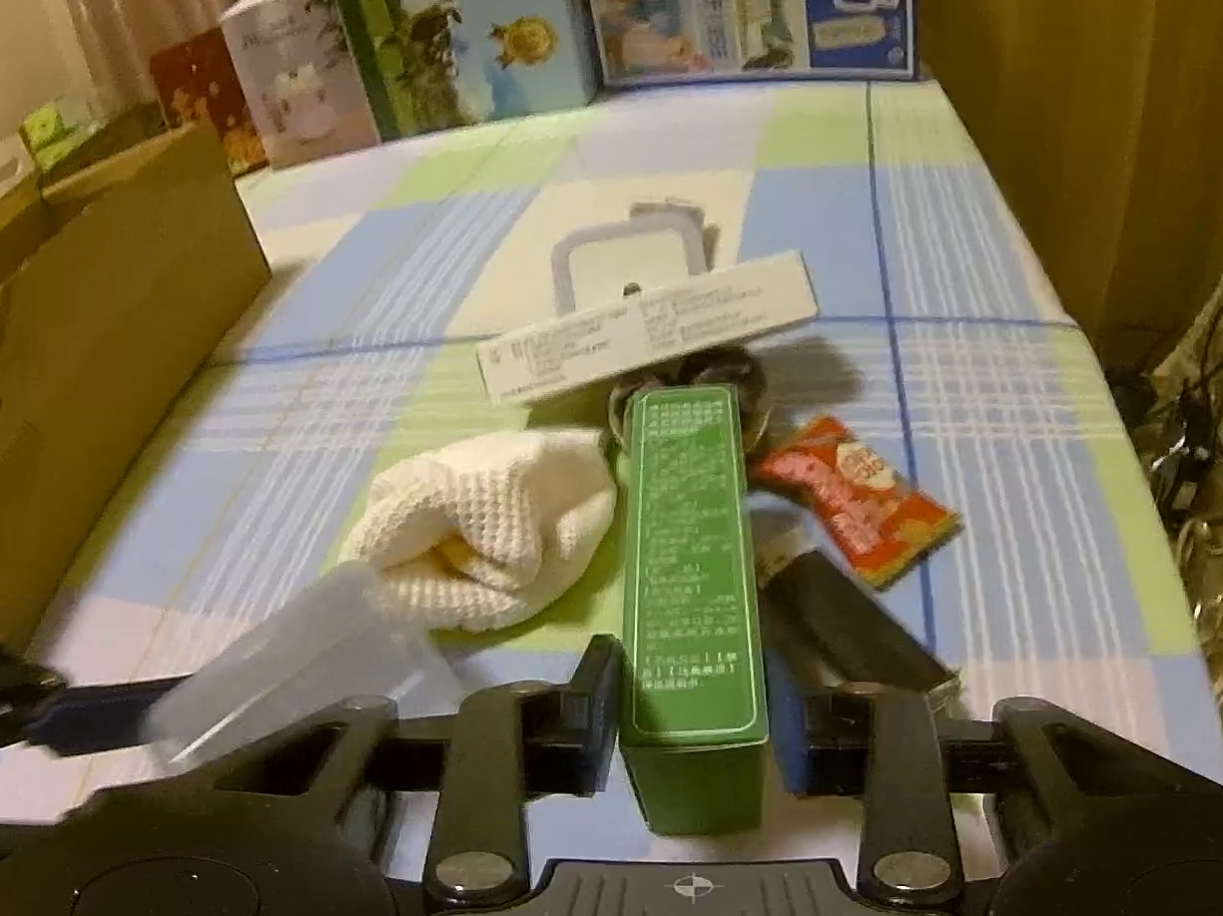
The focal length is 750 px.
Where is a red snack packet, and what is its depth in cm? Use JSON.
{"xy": [880, 518], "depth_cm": 24.1}
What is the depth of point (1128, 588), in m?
0.217
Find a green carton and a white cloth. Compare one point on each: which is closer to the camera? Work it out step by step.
Green carton: at (696, 689), depth ≈ 13.8 cm
White cloth: at (480, 532), depth ≈ 21.9 cm
Depths: 13.8 < 21.9
Closer to the camera: green carton
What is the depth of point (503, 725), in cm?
8.5
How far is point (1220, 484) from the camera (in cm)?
61.4
